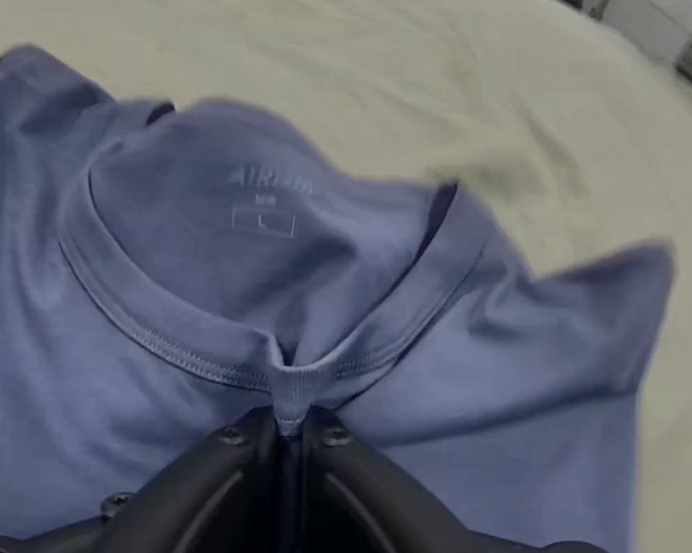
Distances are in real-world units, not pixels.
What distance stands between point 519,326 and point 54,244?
19.2 cm

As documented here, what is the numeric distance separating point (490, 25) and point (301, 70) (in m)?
0.275

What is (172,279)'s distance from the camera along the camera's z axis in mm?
132

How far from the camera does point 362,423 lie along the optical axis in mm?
134

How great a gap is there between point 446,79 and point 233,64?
5.36 inches

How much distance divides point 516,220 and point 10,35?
0.312m

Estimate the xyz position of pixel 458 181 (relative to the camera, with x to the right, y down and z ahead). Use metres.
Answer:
(0.051, -0.041, 0.171)

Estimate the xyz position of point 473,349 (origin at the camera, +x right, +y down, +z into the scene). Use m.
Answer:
(0.050, 0.029, 0.152)

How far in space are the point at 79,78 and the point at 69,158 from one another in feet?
0.168

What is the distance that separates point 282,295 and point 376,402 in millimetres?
50

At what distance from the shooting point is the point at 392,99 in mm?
201

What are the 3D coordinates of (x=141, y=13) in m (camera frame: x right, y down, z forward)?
(-0.128, -0.170, 0.195)

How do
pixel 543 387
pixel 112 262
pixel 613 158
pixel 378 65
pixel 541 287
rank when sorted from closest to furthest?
pixel 112 262
pixel 543 387
pixel 541 287
pixel 378 65
pixel 613 158

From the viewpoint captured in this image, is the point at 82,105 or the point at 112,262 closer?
the point at 112,262

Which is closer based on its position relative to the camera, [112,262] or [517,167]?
[112,262]

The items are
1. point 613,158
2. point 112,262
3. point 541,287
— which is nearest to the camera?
point 112,262

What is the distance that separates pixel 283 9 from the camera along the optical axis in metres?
0.236

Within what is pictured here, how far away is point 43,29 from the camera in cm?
16.6

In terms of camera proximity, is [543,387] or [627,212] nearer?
[543,387]

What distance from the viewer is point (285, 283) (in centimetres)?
14.1

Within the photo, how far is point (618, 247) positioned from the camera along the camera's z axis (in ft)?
0.652

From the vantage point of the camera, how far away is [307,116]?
0.173 m

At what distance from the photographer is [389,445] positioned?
13.8cm
